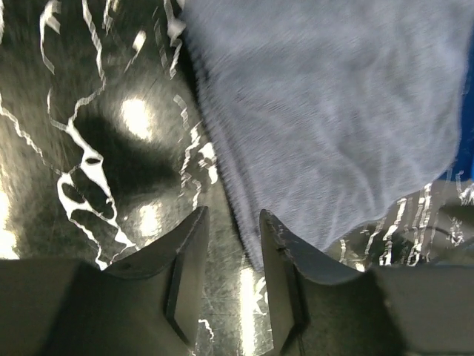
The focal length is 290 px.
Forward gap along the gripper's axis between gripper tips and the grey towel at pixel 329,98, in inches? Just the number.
4.4
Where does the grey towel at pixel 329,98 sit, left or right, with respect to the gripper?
right
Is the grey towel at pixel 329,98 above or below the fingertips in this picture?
above
